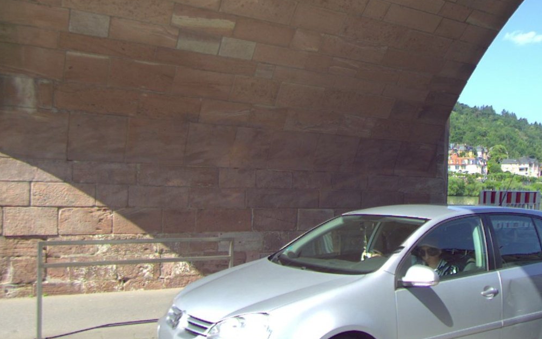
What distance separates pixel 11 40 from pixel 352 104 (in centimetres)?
475

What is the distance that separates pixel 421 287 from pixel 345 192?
17.2 ft

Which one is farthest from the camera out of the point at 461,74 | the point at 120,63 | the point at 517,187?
the point at 517,187

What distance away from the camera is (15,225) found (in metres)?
6.54

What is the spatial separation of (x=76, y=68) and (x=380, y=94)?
4.52m

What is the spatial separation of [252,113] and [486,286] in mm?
4468

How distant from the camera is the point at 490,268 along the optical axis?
4151 mm

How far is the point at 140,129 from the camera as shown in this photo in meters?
7.07

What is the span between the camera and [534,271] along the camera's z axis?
433cm

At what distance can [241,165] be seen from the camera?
7.95m

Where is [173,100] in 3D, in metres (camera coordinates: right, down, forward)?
(-1.26, -0.87, 7.05)

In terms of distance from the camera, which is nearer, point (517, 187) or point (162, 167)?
point (162, 167)

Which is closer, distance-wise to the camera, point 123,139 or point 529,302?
point 529,302

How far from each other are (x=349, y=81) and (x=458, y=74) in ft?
6.98

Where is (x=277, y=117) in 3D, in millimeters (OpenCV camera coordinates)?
(102, -727, 7878)

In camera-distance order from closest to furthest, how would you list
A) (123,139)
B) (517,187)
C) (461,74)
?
(123,139), (461,74), (517,187)

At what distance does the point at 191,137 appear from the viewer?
24.4 ft

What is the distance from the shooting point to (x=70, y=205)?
6805 millimetres

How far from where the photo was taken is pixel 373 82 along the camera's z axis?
8229 millimetres

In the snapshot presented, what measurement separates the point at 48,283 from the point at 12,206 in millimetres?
1003

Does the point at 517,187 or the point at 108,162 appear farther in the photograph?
the point at 517,187

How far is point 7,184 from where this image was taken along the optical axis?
6.49m

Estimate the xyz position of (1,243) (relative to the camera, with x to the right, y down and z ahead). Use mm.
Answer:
(-3202, 855, 6438)
